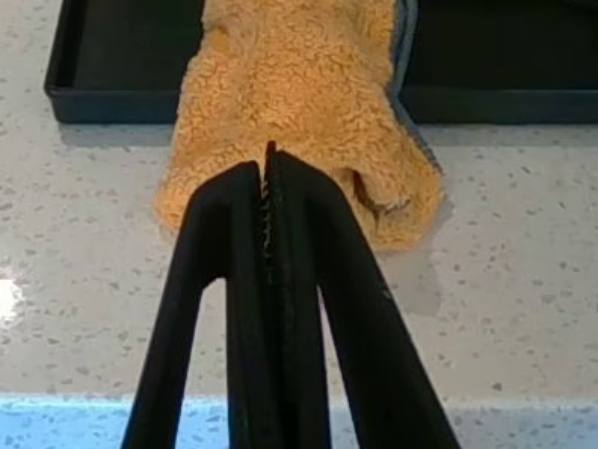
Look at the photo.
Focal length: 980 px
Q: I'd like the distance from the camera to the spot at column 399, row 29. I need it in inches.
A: 14.2 in.
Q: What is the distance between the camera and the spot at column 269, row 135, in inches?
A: Maybe 11.3 in.
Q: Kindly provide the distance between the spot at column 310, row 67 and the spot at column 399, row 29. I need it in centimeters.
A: Close to 7.8 cm.
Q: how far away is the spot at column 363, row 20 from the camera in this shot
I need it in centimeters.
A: Approximately 33.0 cm.
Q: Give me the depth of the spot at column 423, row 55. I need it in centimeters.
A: Looks like 39.8 cm.
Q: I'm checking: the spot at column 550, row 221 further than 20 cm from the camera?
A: yes
